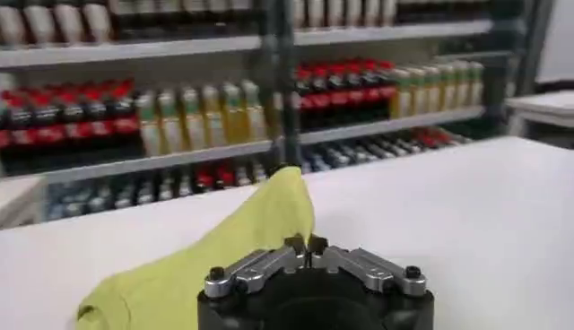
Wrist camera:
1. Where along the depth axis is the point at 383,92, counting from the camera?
around 119 cm
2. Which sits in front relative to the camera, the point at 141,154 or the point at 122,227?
the point at 122,227
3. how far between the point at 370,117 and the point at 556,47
around 202 cm
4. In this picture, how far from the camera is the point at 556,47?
around 219 cm
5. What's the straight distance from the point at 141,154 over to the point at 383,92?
around 95 cm
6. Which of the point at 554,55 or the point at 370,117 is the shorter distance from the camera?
the point at 370,117
